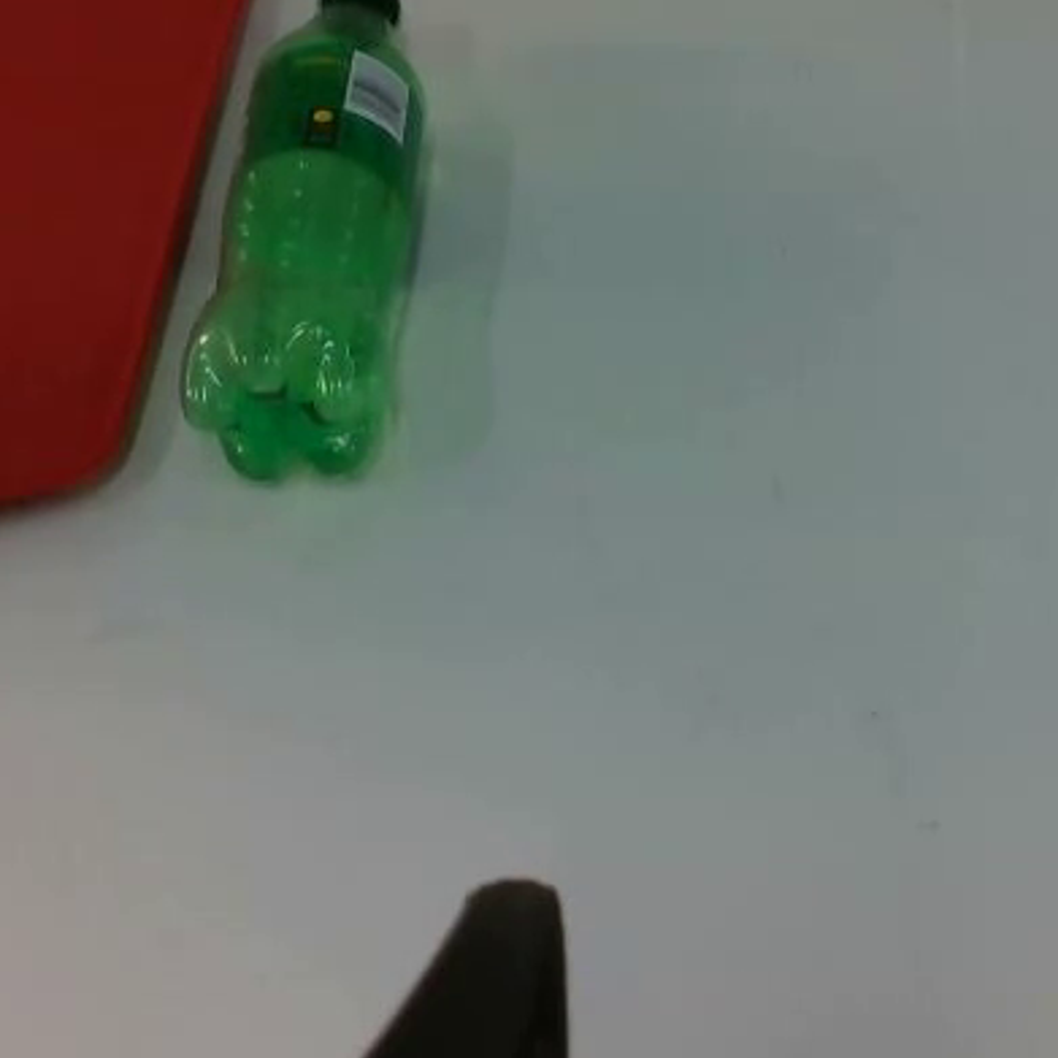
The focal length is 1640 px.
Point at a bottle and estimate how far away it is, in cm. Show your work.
Pixel: (288, 374)
Edges: (229, 207), (411, 230)
Apparent size = √((411 − 229)² + (230 − 207)²) = 183 px
Actual size ≈ 5.8 cm
Distance = focal length × actual size / apparent size = 1640 × 5.8 / 183 = 52.0 cm
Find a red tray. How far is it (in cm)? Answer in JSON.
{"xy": [9, 20], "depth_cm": 67.9}
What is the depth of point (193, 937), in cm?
41.6
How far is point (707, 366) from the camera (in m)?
0.54
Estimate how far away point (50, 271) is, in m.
0.58
